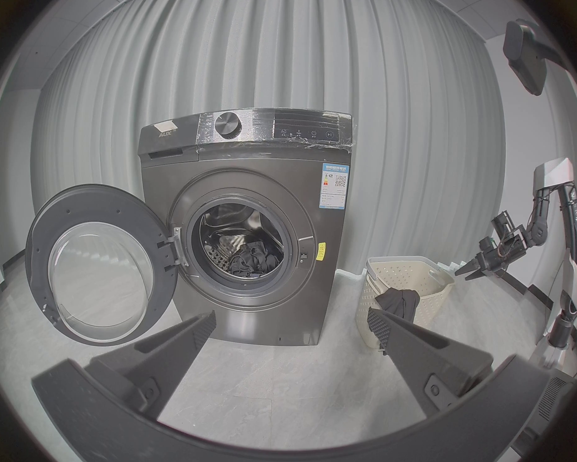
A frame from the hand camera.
Prompt: Can you tell me which is farther away, the surface at (376, 209) or the surface at (202, 256)?
(1) the surface at (376, 209)
(2) the surface at (202, 256)
Response: 1

Prompt: Find the depth of the surface at (233, 170).
(1) 26.7 inches
(2) 14.8 inches
Response: 2

Prompt: What's the camera depth reading for the surface at (243, 299)?
(1) 9.3 inches
(2) 20.2 inches
Response: 2

Prompt: Tell me the distance from the camera to the surface at (303, 357).
(1) 22.5 inches
(2) 12.4 inches
Response: 1

Prompt: Camera-to-surface at (248, 326) range?
(1) 22.0 inches
(2) 87.8 inches
(3) 11.0 inches
(4) 44.0 inches
Response: 1

Prompt: How far off is the surface at (244, 273) from whoever took this picture?
(1) 22.5 inches
(2) 44.0 inches
(3) 11.5 inches
Response: 1

Prompt: Distance of the surface at (376, 209) relative to the surface at (303, 357)?
(1) 20.6 inches
(2) 37.0 inches
Response: 2

Prompt: Report the point-to-point distance between the surface at (243, 299) and the surface at (248, 326).
(1) 5.7 inches
(2) 11.1 inches
(3) 2.9 inches
Response: 1

